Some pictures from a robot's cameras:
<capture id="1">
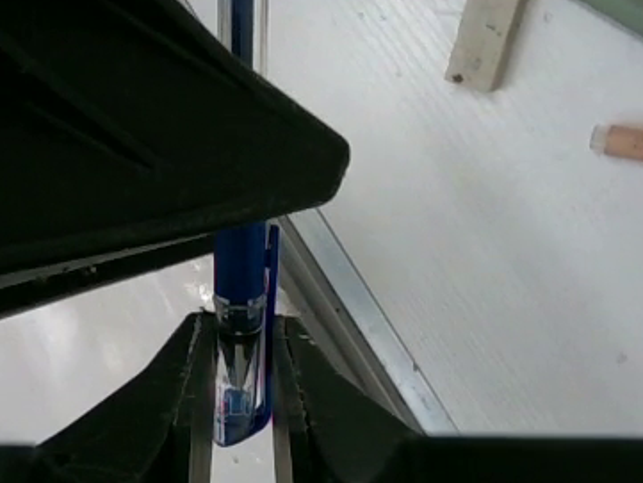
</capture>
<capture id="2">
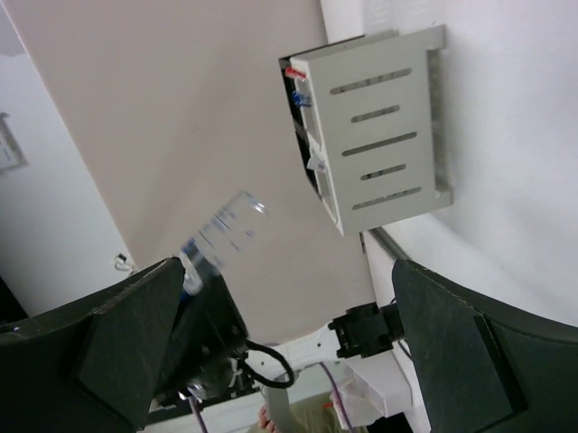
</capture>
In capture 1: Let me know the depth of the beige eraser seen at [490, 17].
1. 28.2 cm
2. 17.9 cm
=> 1.
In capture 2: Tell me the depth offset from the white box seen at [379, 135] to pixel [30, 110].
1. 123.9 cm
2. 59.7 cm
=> 1.
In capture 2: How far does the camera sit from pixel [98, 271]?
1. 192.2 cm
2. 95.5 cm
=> 1.
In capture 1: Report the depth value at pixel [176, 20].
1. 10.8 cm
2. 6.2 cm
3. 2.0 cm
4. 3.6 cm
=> 1.
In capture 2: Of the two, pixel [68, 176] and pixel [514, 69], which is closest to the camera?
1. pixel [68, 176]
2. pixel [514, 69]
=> 2.
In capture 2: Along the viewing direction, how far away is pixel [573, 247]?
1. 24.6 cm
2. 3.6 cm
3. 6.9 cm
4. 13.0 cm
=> 1.
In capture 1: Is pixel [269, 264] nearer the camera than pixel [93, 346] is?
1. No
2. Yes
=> 2.
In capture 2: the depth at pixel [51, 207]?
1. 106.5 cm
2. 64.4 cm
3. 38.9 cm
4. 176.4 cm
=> 4.
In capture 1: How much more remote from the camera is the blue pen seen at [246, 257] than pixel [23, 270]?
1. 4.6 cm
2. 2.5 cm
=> 1.
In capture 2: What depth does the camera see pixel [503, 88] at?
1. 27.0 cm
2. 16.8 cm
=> 1.
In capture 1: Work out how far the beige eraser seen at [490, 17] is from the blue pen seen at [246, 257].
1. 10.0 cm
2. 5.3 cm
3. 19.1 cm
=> 3.
